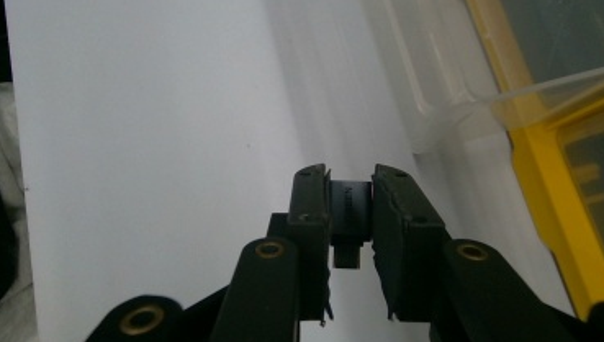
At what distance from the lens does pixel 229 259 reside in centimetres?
20.3

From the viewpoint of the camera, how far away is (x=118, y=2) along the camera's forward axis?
9.25 inches

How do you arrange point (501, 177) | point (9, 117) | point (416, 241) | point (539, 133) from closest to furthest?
point (416, 241), point (539, 133), point (501, 177), point (9, 117)

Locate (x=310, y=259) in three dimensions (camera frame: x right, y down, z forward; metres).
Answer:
(0.002, 0.018, 0.074)

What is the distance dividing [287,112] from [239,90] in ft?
0.107

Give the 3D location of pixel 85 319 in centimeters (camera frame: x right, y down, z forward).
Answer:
(-11.8, 8.1, 19.8)

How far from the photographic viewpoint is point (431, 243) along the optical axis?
0.226 ft

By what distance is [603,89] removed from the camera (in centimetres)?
13.9

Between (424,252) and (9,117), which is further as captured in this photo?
(9,117)

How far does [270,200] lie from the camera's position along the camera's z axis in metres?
0.208

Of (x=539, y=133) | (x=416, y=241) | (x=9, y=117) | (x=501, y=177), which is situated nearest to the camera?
(x=416, y=241)

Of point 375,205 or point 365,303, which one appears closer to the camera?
point 375,205

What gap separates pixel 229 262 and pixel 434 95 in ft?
0.521

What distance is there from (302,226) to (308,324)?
0.142 meters

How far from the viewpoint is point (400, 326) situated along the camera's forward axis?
0.636 ft

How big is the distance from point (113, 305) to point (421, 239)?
0.192 m

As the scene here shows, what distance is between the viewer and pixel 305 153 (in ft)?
0.701

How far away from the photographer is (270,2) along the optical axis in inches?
9.19

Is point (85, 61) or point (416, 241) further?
point (85, 61)

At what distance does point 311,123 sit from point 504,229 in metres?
0.130

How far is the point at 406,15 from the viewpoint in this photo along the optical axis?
23.0 cm

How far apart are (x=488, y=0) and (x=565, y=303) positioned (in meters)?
0.179

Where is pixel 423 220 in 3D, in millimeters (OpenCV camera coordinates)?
(24, 10, 71)
